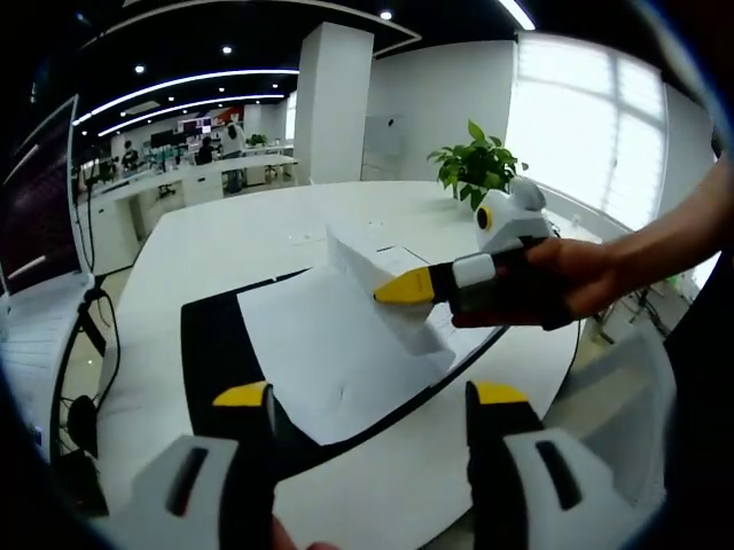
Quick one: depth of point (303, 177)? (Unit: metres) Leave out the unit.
2.816
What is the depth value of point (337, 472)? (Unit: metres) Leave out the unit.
0.168
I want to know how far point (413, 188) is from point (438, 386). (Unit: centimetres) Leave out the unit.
115.1
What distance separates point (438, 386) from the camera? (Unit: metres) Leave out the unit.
0.263
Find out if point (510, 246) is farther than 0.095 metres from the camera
Yes
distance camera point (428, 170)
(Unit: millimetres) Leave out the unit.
2839
